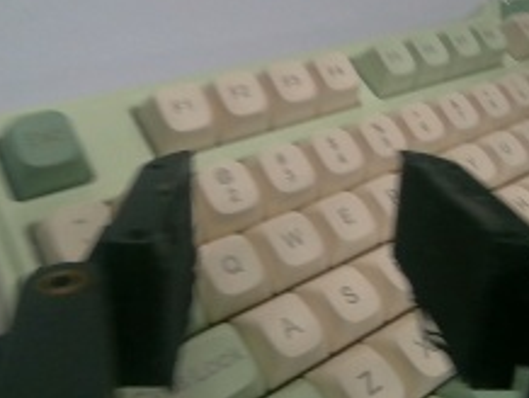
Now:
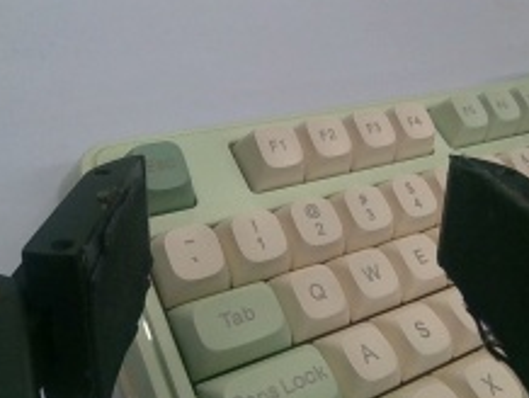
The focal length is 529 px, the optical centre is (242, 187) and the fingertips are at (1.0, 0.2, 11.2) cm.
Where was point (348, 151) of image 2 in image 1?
[263, 108]
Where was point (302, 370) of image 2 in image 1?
[215, 354]
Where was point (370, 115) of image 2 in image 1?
[286, 68]
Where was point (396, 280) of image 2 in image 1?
[320, 244]
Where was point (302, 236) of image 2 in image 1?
[213, 205]
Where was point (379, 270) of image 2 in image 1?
[301, 235]
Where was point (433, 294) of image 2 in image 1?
[361, 256]
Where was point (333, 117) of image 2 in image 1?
[245, 73]
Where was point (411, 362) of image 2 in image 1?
[338, 332]
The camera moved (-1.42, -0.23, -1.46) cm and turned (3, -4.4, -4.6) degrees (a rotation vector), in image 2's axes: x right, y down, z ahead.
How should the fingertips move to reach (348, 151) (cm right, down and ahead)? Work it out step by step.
Match in image 1: (263, 108)
Lens distortion: small
Without the rotation = (263, 108) rotated by (-3, 4.4, 4.6) degrees = (309, 139)
Parallax in x = 309 - 348 = -39 px
Pixels from centre = 309 - 242 = 67 px
Depth = (focal length * move right - pixels from centre * move ahead) / parallax = (529 * (-1.42) - 67 * (-1.46)) / (-39) = (-751.18 - (-97.82)) / (-39) = -653.36 / (-39) = 16.8 cm
Right of the camera = (x - centre x) * depth / focal length = (348 - 242) * 16.8 / 529 = 3.4 cm
Down from the camera = (y - centre y) * depth / focal length = (151 - 187) * 16.8 / 529 = -1.1 cm
From the fingertips = (right, down, depth) - fingertips = (3.4, -1.1, 16.8) - (1.0, 0.2, 11.2) = (2.4, -1.3, 5.6) cm
Would closing now pinch that exact spot? no
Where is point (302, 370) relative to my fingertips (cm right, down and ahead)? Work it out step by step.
Match in image 1: (215, 354)
Lens distortion: small
Without the rotation = (215, 354) rotated by (-3, 4.4, 4.6) degrees = (241, 383)
Parallax in x = 241 - 302 = -61 px
Pixels from centre = 241 - 242 = -1 px
Depth = (focal length * move right - pixels from centre * move ahead) / parallax = (529 * (-1.42) - (-1) * (-1.46)) / (-61) = (-751.18 - 1.46) / (-61) = -752.64 / (-61) = 12.3 cm
Right of the camera = (x - centre x) * depth / focal length = (302 - 242) * 12.3 / 529 = 1.4 cm
Down from the camera = (y - centre y) * depth / focal length = (370 - 187) * 12.3 / 529 = 4.3 cm
From the fingertips = (right, down, depth) - fingertips = (1.4, 4.3, 12.3) - (1.0, 0.2, 11.2) = (0.4, 4.1, 1.1) cm
Would closing now pinch that exact spot? no
